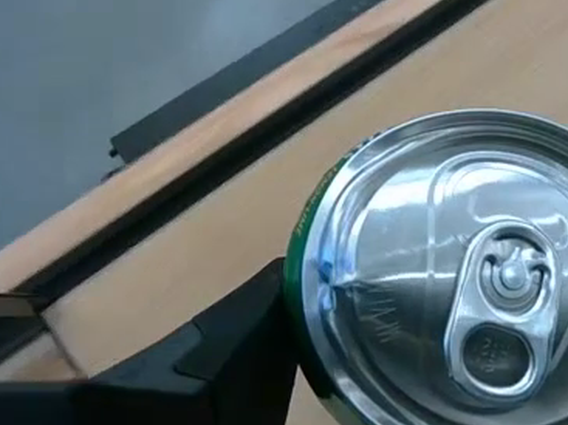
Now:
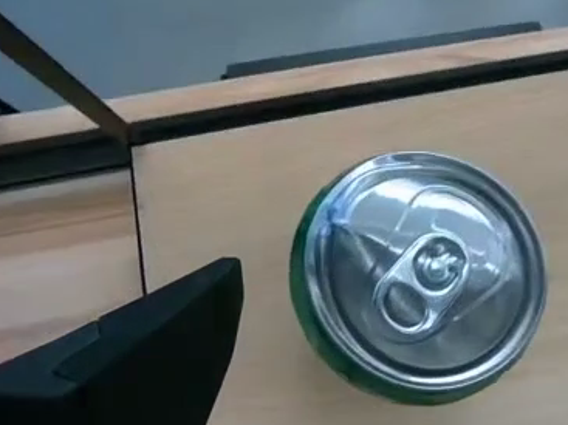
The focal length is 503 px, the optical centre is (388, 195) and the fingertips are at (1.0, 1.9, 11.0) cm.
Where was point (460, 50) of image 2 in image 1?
[359, 28]
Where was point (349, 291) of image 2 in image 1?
[403, 369]
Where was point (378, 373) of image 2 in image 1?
out of view
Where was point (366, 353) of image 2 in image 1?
out of view
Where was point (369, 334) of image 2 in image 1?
[459, 415]
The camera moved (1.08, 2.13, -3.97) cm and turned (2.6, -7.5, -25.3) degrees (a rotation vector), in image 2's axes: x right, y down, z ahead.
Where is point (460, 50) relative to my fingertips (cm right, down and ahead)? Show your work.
In image 1: (359, 28)
Lens distortion: small
Without the rotation = (359, 28) rotated by (-2.6, 7.5, 25.3) degrees = (492, 69)
Shift in x = 492 − 460 = 32 px
Pixels from centre = 492 − 388 = 104 px
Depth = (focal length × move right − pixels from centre × move ahead) ÷ shift = (503 × 1.08 − 104 × (-3.97)) ÷ 32 = (543.24 − (-412.88)) ÷ 32 = 956.12 ÷ 32 = 29.9 cm
Right of the camera = (x − centre x) × depth ÷ focal length = (460 − 388) × 29.9 ÷ 503 = 4.3 cm
Down from the camera = (y − centre y) × depth ÷ focal length = (50 − 195) × 29.9 ÷ 503 = -8.6 cm
Offset = (right, down, depth) − fingertips = (4.3, -8.6, 29.9) − (1.0, 1.9, 11.0) = (3.3, -10.5, 18.9) cm
Would closing now pinch that exact spot? no
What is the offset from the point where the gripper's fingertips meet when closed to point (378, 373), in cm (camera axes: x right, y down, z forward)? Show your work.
In image 1: out of view, so can't triangulate
Depth by eye ≈ 15.0 cm
Right of the camera = (x − centre x) × depth ÷ focal length = (378 − 388) × 15.0 ÷ 503 = -0.3 cm
Down from the camera = (y − centre y) × depth ÷ focal length = (373 − 195) × 15.0 ÷ 503 = 5.3 cm
Offset = (right, down, depth) − fingertips = (-0.3, 5.3, 15.0) − (1.0, 1.9, 11.0) = (-1.3, 3.4, 4.0) cm
Would closing now pinch that exact spot? no
